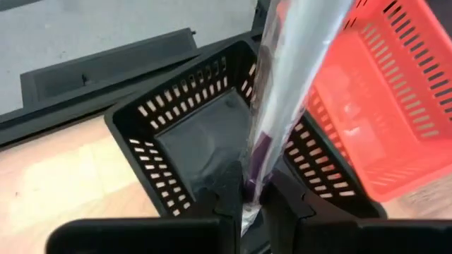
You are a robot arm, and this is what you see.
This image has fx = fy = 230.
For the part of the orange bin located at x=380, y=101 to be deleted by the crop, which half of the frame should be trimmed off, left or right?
right
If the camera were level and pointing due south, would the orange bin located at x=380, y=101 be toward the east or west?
west
